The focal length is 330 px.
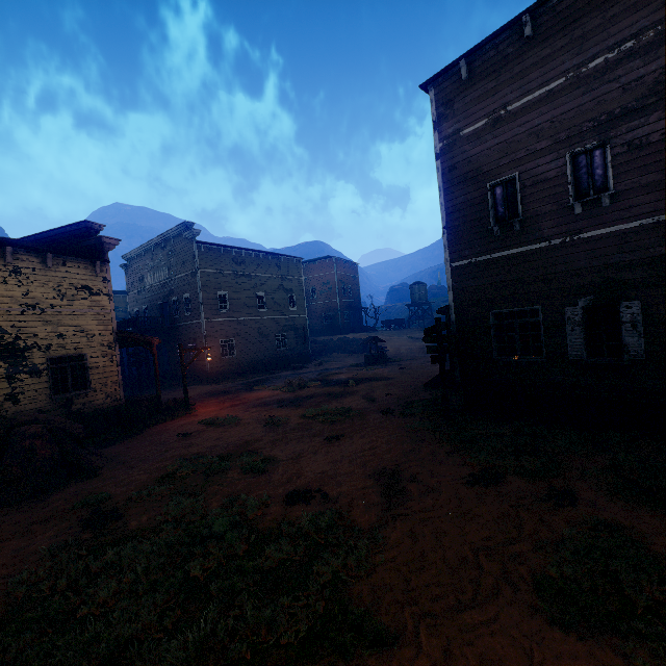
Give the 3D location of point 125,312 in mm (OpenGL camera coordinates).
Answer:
(-29652, 2898, -47562)

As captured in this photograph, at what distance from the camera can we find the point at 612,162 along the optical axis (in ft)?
26.0

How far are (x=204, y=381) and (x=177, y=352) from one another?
4564mm

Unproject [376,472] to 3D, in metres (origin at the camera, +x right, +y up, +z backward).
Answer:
(0.97, -3.14, -7.46)

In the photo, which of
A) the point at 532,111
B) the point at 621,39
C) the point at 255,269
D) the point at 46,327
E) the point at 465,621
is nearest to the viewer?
the point at 465,621

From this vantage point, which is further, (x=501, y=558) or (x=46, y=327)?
(x=46, y=327)

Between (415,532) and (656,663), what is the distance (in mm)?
2755

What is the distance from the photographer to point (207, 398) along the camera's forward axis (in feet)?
64.5

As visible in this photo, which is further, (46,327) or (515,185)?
(46,327)

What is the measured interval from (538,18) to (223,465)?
14362 millimetres

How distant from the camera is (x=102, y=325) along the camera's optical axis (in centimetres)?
1383

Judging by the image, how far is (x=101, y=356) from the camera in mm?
13672

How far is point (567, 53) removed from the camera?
8.38m

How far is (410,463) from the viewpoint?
7.58m

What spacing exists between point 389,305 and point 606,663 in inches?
2799

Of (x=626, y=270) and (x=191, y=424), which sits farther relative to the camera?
(x=191, y=424)

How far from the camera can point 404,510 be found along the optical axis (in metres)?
5.78

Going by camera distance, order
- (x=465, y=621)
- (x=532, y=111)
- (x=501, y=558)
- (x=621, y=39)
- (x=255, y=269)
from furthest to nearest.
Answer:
(x=255, y=269), (x=532, y=111), (x=621, y=39), (x=501, y=558), (x=465, y=621)

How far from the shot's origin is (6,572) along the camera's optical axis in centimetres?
533

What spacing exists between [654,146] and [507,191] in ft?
25.8

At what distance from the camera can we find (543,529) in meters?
4.88

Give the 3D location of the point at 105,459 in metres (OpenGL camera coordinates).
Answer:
(-7.10, -3.95, -10.40)

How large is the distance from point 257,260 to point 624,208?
2721cm
